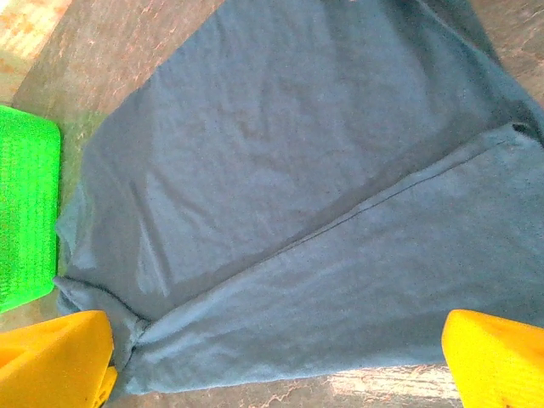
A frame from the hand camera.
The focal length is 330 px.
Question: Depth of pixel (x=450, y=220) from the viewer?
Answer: about 0.205 meters

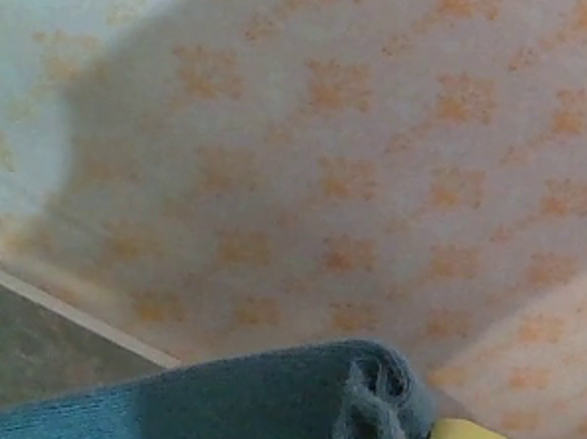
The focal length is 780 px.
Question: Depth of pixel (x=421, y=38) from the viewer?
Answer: about 0.531 meters

